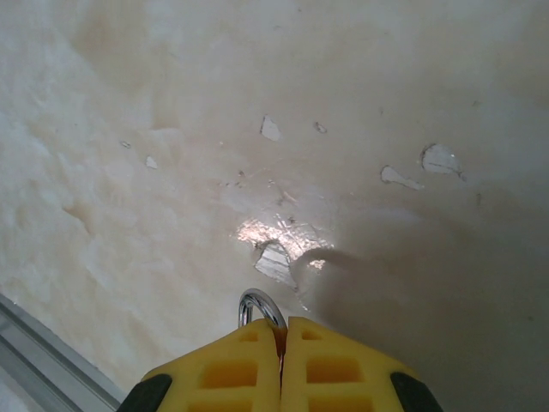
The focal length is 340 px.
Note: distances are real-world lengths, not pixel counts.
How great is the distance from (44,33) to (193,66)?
0.306 feet

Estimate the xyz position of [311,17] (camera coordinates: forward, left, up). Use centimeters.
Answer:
(8.9, -1.0, 5.1)

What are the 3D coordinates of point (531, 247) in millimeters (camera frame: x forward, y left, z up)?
(73, -56, -8)

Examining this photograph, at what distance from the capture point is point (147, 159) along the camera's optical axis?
0.431 ft

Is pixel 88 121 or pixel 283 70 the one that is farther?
pixel 88 121

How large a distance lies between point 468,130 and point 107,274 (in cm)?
15.7

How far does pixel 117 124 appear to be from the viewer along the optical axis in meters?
0.137

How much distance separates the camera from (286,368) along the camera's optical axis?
0.065 meters

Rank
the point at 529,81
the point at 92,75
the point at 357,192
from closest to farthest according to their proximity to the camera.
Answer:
the point at 529,81, the point at 357,192, the point at 92,75

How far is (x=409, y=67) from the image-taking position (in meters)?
0.079

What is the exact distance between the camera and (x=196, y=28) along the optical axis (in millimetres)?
109

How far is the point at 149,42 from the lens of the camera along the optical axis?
12.0 centimetres

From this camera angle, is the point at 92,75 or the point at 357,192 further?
the point at 92,75

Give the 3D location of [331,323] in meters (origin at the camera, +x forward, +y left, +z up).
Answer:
(0.102, -0.017, -0.034)

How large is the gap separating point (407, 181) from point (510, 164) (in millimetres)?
22

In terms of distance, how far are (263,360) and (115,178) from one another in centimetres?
10.9

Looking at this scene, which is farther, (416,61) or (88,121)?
(88,121)

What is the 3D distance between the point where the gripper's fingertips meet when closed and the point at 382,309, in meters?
0.030

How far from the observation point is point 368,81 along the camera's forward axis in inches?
3.33

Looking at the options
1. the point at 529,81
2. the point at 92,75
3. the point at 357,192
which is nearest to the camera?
the point at 529,81

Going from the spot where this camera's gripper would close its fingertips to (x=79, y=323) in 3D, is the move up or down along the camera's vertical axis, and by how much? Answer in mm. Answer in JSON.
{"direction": "down", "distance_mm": 27}

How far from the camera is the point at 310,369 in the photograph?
71 mm

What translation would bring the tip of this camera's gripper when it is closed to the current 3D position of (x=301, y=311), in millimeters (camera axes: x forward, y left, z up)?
(14, -8, 3)

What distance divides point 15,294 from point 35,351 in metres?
0.040

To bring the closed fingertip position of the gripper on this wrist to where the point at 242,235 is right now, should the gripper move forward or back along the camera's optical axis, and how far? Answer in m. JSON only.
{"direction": "forward", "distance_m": 0.021}

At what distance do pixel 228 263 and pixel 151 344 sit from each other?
6.6 cm

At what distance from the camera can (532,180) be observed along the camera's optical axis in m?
0.071
